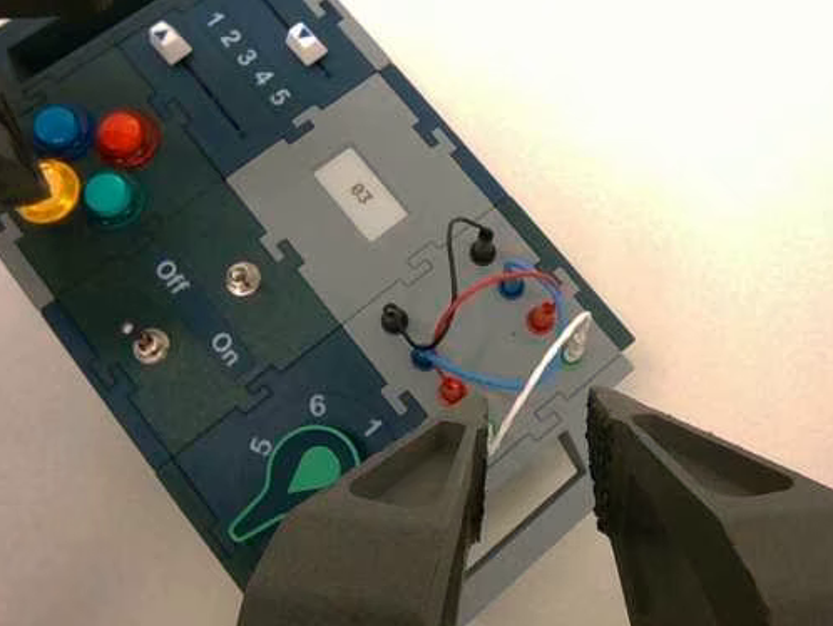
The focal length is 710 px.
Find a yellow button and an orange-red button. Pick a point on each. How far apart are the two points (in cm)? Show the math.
Yellow button: at (45, 211), depth ≈ 35.5 cm
Orange-red button: at (129, 136), depth ≈ 36.3 cm
Gap across the image ≈ 5.5 cm
Depth gap = 36.3 - 35.5 = 0.8 cm
Total distance = sqrt(gap across the image^2 + depth gap^2) = sqrt(5.5^2 + 0.8^2) = 5.6 cm
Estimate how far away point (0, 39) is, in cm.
38.0
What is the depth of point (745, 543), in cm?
7.6
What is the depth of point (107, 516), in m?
0.41
